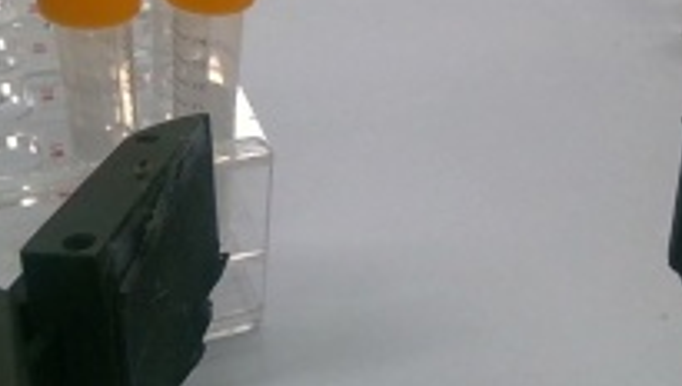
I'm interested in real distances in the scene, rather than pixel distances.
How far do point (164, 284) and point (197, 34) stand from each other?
9.8 centimetres

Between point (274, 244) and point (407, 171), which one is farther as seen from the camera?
point (407, 171)

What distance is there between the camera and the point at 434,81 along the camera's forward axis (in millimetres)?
349

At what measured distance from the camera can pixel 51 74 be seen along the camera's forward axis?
0.667 ft

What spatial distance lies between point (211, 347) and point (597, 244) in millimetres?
150

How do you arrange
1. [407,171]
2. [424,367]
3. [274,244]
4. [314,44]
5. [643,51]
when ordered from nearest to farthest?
[424,367]
[274,244]
[407,171]
[314,44]
[643,51]

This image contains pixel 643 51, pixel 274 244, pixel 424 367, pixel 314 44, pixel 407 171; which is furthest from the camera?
pixel 643 51

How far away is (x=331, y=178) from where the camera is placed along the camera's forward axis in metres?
0.289

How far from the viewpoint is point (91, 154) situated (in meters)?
0.178

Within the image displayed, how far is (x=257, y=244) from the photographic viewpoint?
0.685 feet

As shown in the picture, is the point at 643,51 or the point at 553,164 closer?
the point at 553,164

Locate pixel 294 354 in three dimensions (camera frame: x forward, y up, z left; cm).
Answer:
(22.6, -4.9, 1.4)

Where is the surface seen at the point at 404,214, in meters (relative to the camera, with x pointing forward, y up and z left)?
(0.277, -0.008, -0.025)

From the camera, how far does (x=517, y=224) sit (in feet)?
0.917

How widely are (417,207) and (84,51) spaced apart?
0.507ft

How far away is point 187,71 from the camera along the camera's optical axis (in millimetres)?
175

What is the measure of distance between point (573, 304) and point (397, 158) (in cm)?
9.4

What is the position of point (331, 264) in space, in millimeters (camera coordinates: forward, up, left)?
(255, -25, 3)

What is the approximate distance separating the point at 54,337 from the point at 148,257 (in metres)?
0.011

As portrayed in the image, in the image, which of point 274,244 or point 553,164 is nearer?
point 274,244

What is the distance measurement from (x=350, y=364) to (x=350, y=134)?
11.5 cm

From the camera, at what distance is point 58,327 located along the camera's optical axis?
0.071 metres

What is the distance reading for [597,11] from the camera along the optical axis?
42.3 cm
